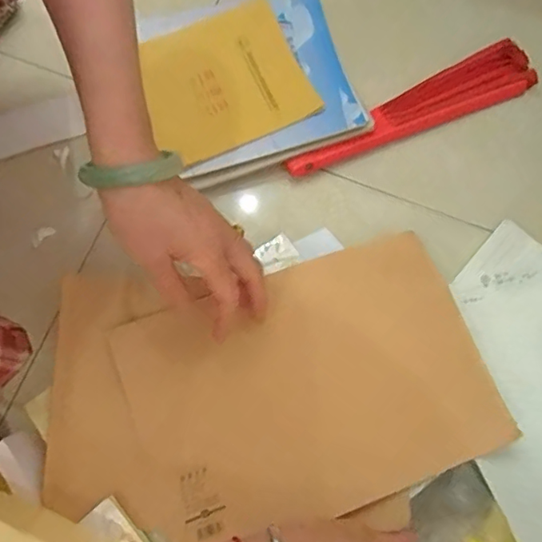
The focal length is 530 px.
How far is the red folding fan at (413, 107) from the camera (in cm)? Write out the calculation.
Edge pixels: (292, 175), (528, 57)
True size ~ 27.1 cm
Size in the image = sqrt((528 - 292)**2 + (175 - 57)**2) = 264 px
Distance = focal length * true size / size in the image = 530 * 27.1 / 264 = 54.4 cm
